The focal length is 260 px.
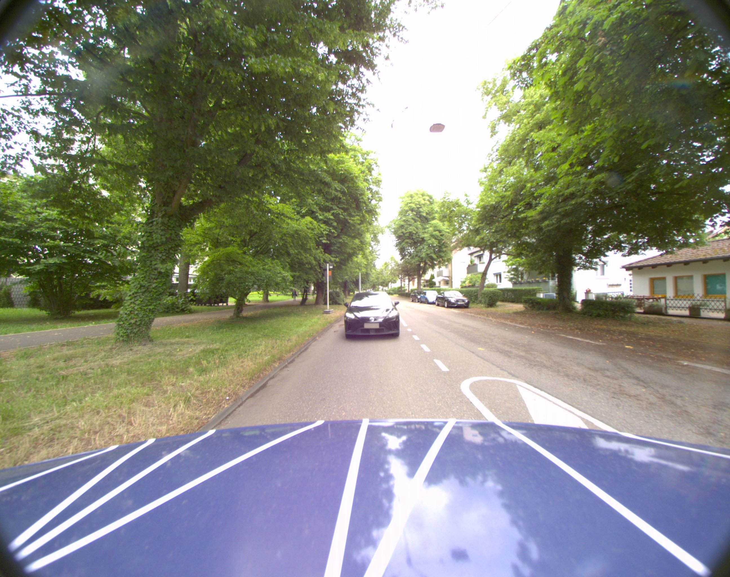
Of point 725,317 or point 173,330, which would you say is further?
point 725,317

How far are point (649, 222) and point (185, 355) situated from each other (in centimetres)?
1713

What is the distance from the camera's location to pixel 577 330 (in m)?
9.76

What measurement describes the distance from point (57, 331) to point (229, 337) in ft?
20.1

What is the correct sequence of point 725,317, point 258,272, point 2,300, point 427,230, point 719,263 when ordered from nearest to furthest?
point 258,272
point 725,317
point 719,263
point 2,300
point 427,230

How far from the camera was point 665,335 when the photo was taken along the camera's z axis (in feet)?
27.7

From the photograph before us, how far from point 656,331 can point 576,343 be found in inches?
175

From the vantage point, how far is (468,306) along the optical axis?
65.2 feet

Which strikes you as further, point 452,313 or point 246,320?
point 452,313

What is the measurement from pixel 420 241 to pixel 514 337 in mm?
29317

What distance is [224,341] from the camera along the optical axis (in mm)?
7316

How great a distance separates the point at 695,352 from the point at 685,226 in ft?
22.4

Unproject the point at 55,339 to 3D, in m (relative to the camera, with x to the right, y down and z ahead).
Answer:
(-9.10, 1.40, 7.49)

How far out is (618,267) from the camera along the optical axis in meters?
20.2

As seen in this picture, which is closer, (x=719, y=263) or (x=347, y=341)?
(x=347, y=341)

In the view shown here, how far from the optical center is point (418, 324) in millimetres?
11838

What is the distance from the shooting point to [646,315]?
1293 cm

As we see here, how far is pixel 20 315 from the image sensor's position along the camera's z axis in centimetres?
1298

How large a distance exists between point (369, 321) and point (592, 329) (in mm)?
8914

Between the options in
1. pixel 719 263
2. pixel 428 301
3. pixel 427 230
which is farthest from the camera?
pixel 427 230

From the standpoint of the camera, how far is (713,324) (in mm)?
10072

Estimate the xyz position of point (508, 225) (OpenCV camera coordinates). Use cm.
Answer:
(753, -349, 1358)

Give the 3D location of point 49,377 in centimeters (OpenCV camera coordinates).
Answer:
(-517, 141, 419)
